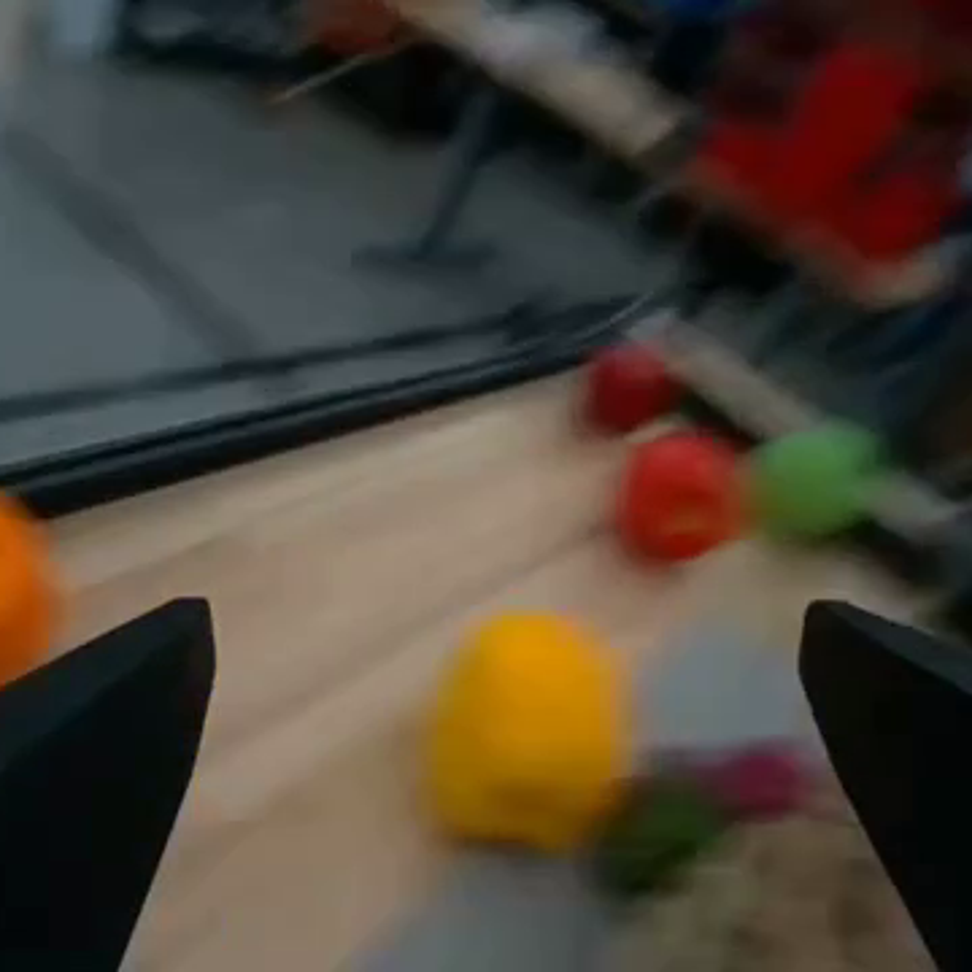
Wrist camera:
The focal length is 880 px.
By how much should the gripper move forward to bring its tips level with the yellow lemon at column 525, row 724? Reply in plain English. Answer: It's 15.9 centimeters.
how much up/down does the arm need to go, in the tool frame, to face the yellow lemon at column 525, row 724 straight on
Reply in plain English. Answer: Looks like 12.1 centimeters down.
